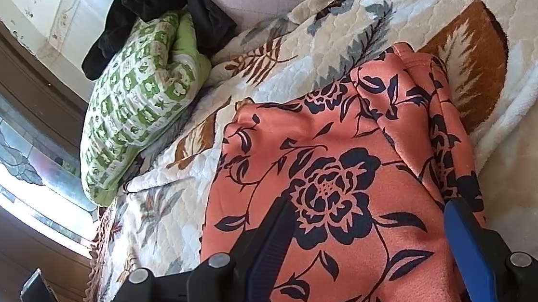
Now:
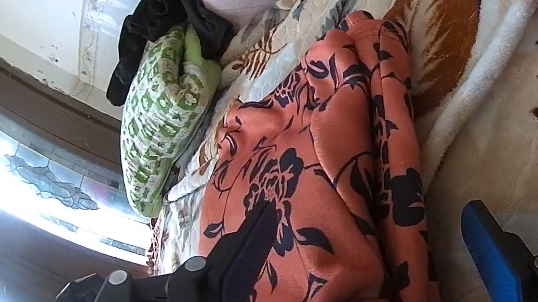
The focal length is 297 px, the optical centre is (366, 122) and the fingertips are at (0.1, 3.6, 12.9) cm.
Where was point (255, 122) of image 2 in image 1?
[276, 123]
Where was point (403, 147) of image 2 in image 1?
[466, 155]
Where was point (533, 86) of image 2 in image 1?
out of view
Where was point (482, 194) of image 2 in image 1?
[511, 196]
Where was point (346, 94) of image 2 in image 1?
[414, 109]
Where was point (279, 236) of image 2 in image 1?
[346, 225]
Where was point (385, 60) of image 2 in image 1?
[440, 89]
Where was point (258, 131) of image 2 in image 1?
[278, 132]
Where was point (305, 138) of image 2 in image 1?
[375, 140]
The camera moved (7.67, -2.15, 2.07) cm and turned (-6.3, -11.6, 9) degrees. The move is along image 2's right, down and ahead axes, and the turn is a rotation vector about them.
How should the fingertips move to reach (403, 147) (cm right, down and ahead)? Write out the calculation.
Same point in image 1: (466, 155)
Lens distortion: small
Corrected for the turn = (466, 155) rotated by (6.3, 11.6, -9) degrees = (540, 101)
Disparity in x = 540 - 403 = 137 px
Pixels from centre = 540 - 366 = 174 px
Depth = (focal length × move right - pixels from centre × move ahead) / disparity = (297 × 7.67 - 174 × 2.07) / 137 = (2277.99 - 360.18) / 137 = 1917.81 / 137 = 14.0 cm
Right of the camera = (x - centre x) × depth / focal length = (403 - 366) × 14.0 / 297 = 1.7 cm
Down from the camera = (y - centre y) × depth / focal length = (147 - 122) × 14.0 / 297 = 1.2 cm
Offset = (right, down, depth) - fingertips = (1.7, 1.2, 14.0) - (0.1, 3.6, 12.9) = (1.6, -2.4, 1.1) cm
Between the fingers? no
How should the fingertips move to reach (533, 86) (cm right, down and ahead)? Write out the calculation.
Same point in image 1: out of view, so can't triangulate
Depth by eye ≈ 12.9 cm
Right of the camera ≈ 8.2 cm
Down from the camera ≈ -1.8 cm
Offset = (right, down, depth) - fingertips = (8.2, -1.8, 12.9) - (0.1, 3.6, 12.9) = (8.1, -5.4, 0.0) cm
Between the fingers? no
